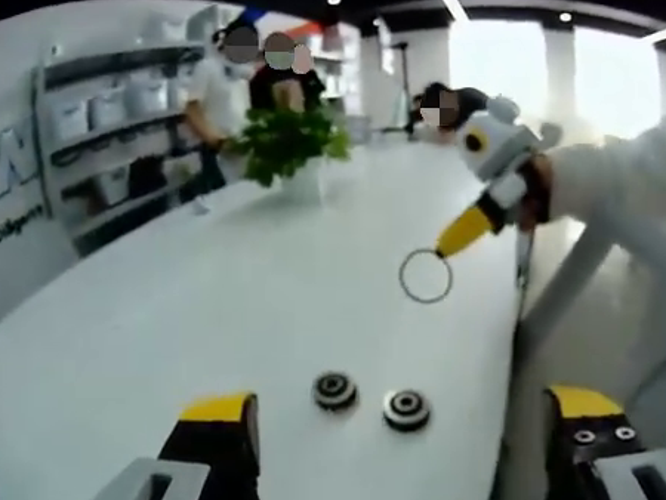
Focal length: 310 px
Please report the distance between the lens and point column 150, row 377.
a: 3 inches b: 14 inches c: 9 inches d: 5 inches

b: 14 inches

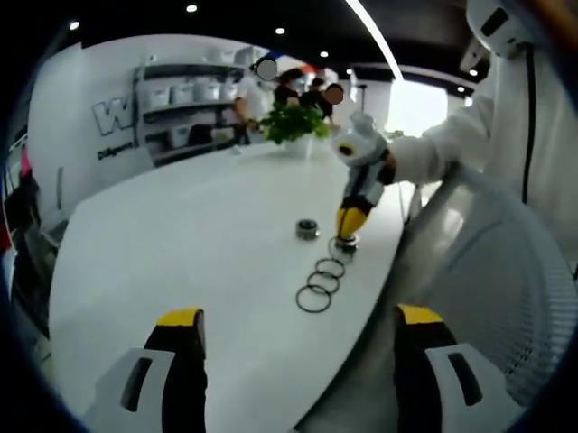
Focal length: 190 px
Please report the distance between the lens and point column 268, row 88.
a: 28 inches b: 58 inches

b: 58 inches

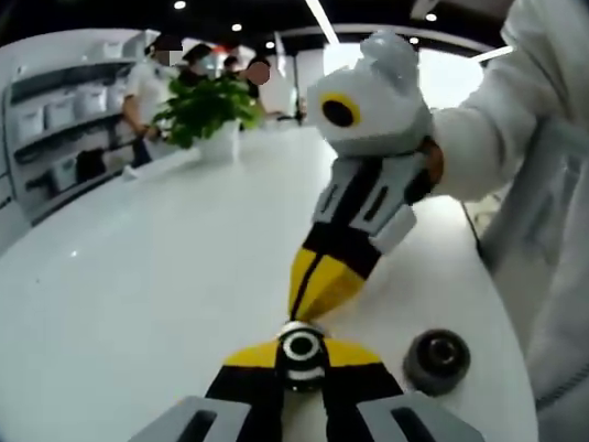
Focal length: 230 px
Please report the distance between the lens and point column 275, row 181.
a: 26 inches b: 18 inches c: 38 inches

b: 18 inches

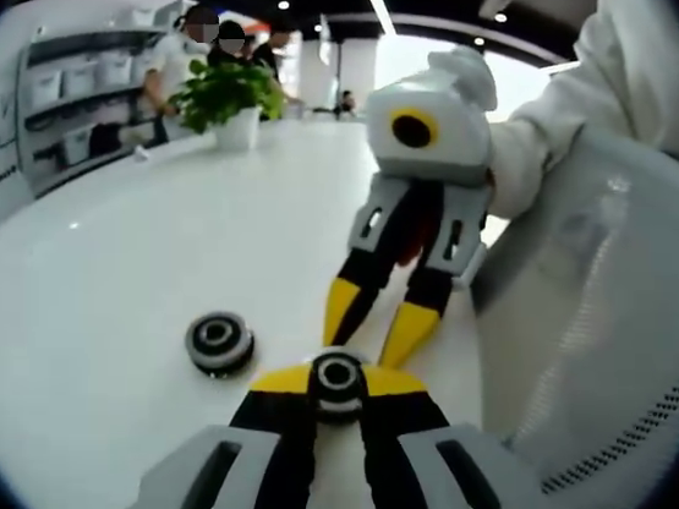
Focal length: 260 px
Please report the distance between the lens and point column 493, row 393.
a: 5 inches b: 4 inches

a: 5 inches

